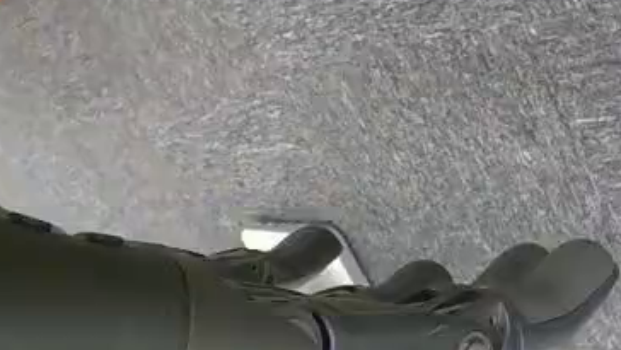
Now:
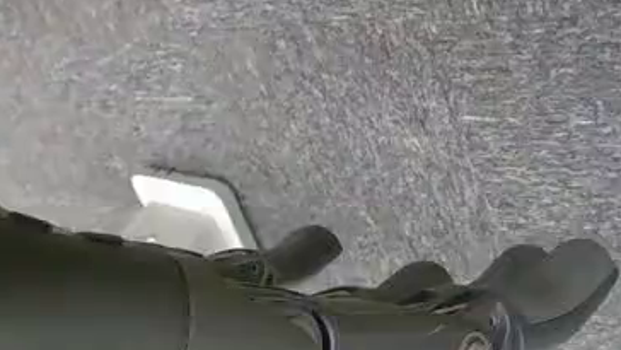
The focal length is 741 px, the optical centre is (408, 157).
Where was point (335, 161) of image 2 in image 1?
[443, 188]
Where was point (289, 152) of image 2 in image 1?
[395, 186]
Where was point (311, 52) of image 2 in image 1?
[406, 76]
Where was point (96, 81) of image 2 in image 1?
[198, 140]
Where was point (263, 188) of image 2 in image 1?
[372, 227]
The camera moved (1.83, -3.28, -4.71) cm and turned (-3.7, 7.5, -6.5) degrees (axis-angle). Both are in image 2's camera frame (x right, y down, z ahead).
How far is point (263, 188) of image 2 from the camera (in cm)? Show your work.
Match in image 1: (372, 227)
Lens distortion: small
Without the rotation = (372, 227) rotated by (3.7, -7.5, 6.5) degrees = (269, 170)
Parallax in y = 170 - 188 = -18 px
Pixels from centre = 170 - 157 = 13 px
Depth = (focal length · move down - pixels from centre · move ahead) / parallax = (741 · (-3.28) - 13 · (-4.71)) / (-18) = (-2430.48 - (-61.23)) / (-18) = -2369.25 / (-18) = 131.6 cm
